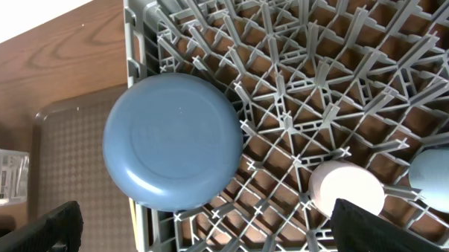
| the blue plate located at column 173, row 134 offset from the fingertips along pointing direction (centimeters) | 20 |
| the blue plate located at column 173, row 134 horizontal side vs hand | left |
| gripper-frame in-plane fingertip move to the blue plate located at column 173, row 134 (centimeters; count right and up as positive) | [-4, -6] |
